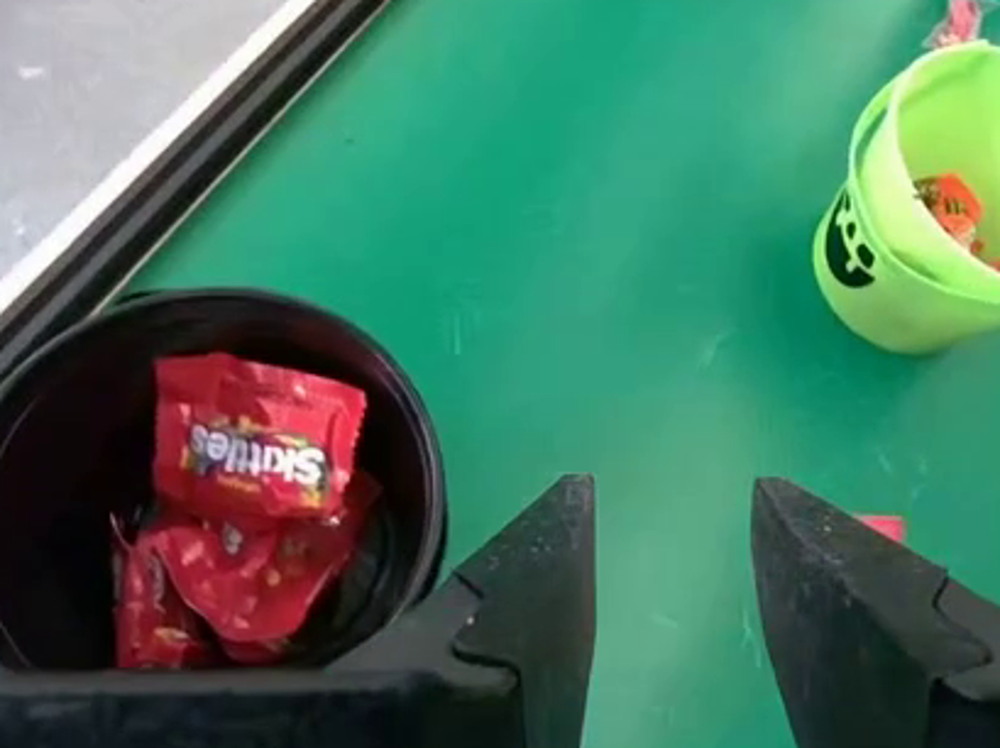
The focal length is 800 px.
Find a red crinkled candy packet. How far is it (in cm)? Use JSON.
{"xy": [253, 421], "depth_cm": 30.8}
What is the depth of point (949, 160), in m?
0.471
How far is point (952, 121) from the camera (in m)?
0.448
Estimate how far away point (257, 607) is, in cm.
31.1
